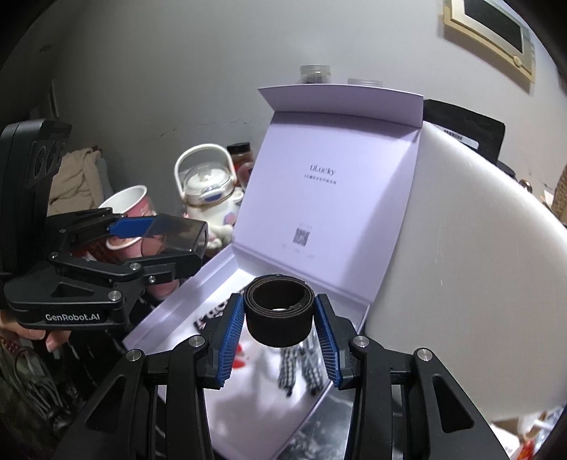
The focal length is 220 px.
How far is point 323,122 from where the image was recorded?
0.267 m

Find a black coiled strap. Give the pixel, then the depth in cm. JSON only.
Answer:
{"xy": [279, 315], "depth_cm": 10.4}

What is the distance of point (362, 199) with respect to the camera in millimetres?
238

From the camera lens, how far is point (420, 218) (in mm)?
179

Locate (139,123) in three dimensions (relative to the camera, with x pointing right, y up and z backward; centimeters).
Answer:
(-52.8, 44.5, -60.8)

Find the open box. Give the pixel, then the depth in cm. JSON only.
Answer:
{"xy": [340, 198], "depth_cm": 25.2}

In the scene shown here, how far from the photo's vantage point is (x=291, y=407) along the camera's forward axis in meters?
0.195

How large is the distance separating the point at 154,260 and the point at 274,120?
287mm

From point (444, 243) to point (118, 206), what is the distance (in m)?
0.398

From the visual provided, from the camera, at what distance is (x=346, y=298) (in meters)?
0.245

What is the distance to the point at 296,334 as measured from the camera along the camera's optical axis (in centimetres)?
11.0

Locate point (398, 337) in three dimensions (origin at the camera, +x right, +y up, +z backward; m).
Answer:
(0.123, -0.100, -0.187)

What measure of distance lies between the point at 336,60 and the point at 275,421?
1.906ft

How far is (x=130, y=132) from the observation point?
657mm

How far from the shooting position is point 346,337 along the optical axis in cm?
8.1

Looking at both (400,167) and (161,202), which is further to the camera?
(161,202)

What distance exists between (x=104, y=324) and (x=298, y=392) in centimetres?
21.6

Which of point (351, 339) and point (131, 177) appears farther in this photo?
point (131, 177)

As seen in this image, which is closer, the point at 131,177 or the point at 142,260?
the point at 142,260
